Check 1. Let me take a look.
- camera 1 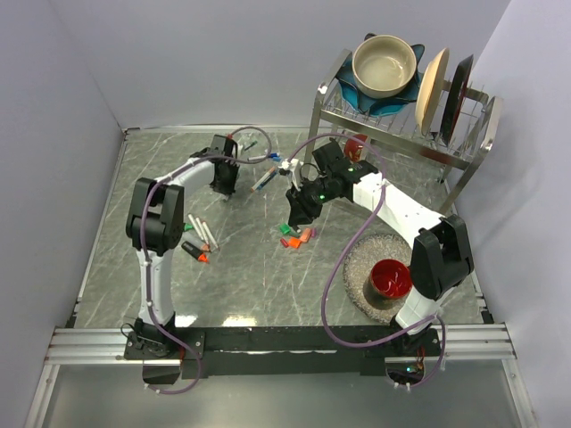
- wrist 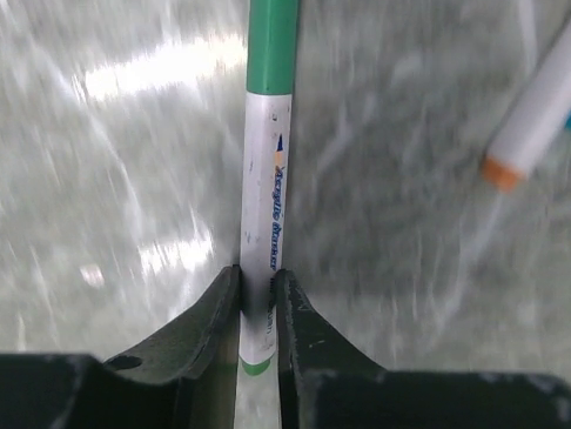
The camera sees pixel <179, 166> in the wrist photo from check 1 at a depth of 140 mm.
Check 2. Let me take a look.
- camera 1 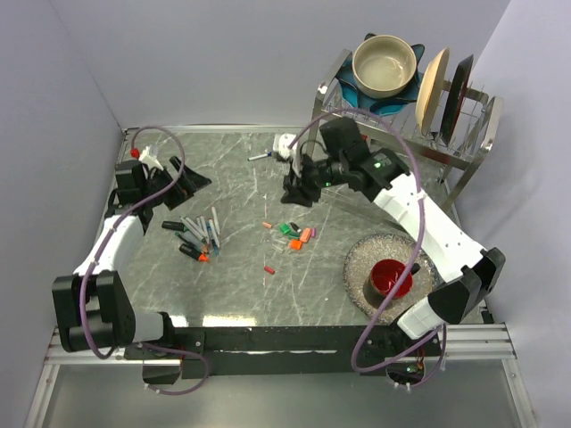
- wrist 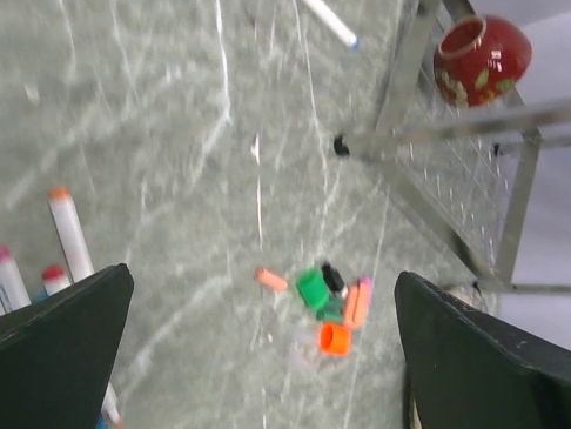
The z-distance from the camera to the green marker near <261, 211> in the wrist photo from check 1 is 133 mm.
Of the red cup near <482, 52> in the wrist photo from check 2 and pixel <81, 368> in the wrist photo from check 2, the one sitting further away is the red cup near <482, 52> in the wrist photo from check 2.
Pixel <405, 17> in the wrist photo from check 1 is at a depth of 124 mm.
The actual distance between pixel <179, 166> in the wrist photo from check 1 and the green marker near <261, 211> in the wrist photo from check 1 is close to 30 mm.
